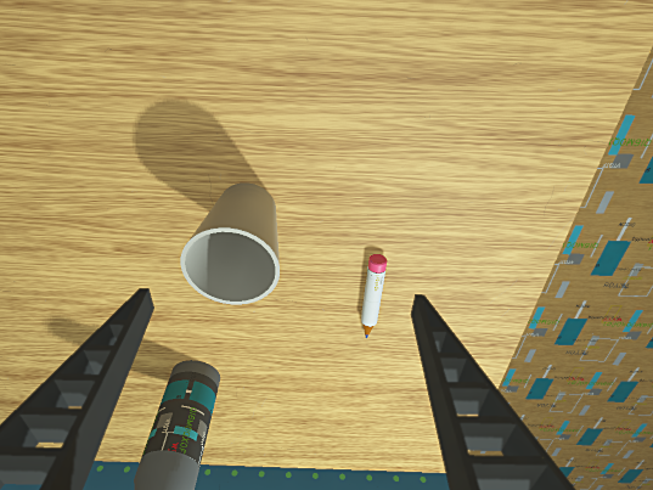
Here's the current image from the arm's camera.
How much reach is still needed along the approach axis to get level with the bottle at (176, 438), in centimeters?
8.7 cm ahead.
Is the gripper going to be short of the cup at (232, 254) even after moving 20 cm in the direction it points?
no
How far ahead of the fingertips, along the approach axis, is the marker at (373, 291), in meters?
The marker at (373, 291): 0.159 m.
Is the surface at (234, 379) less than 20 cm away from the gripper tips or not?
no
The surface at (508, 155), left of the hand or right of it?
For the surface at (508, 155), it's right.
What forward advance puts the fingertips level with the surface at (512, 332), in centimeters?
About 17.1 cm.
